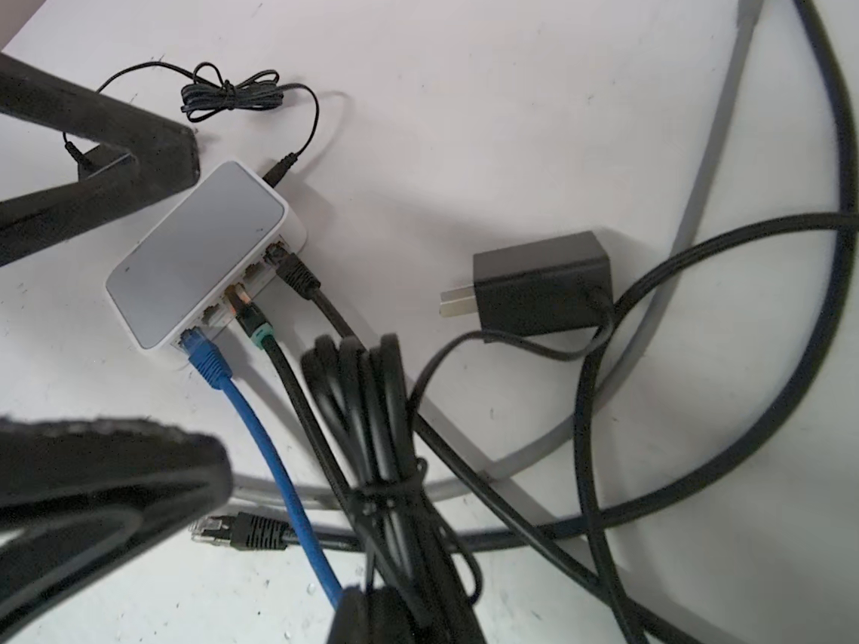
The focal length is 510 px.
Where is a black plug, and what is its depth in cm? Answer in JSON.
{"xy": [540, 288], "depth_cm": 19.1}
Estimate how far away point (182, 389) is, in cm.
26.4
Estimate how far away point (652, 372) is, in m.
0.197
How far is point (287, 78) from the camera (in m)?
0.343
